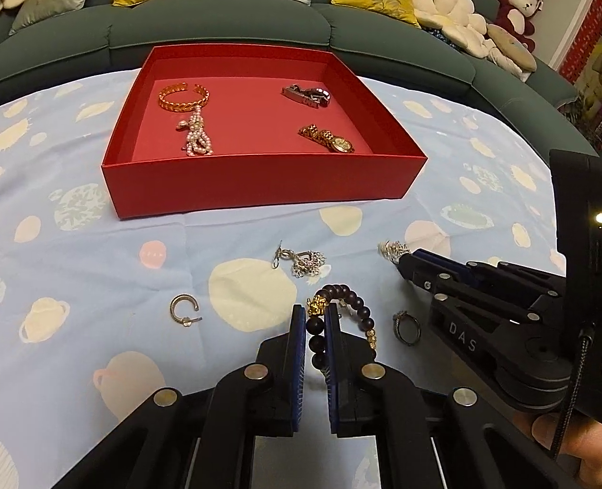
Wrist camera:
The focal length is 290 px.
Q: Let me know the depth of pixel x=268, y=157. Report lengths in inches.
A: 7.0
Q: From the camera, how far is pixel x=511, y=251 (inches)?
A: 9.9
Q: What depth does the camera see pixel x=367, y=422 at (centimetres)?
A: 6.2
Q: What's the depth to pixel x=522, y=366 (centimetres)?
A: 7.8
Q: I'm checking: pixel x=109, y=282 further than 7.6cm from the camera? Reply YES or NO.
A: YES
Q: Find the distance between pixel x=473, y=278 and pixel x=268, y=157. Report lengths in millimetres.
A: 151
